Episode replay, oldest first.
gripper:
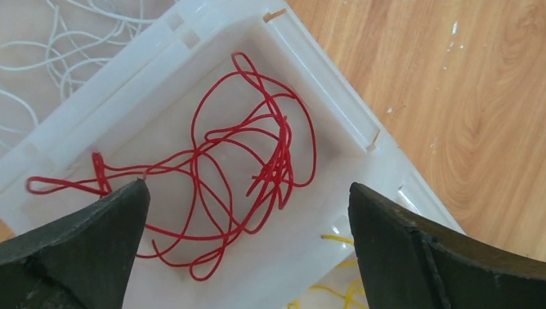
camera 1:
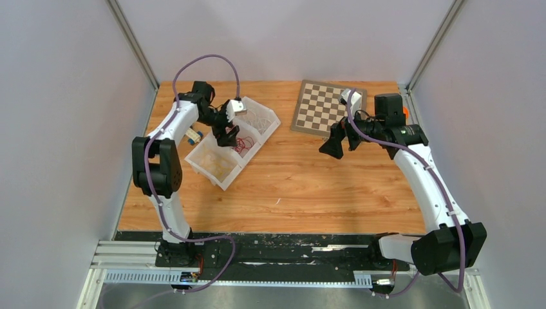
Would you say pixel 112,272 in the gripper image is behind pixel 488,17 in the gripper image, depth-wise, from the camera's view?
No.
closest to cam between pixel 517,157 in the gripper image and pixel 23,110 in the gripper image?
Pixel 23,110 in the gripper image.
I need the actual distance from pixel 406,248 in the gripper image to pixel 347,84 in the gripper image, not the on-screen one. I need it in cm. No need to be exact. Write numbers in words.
Thirteen centimetres.
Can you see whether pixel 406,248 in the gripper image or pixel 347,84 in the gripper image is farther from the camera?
Pixel 347,84 in the gripper image.
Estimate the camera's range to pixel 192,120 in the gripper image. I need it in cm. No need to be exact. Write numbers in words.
Twenty-four centimetres.
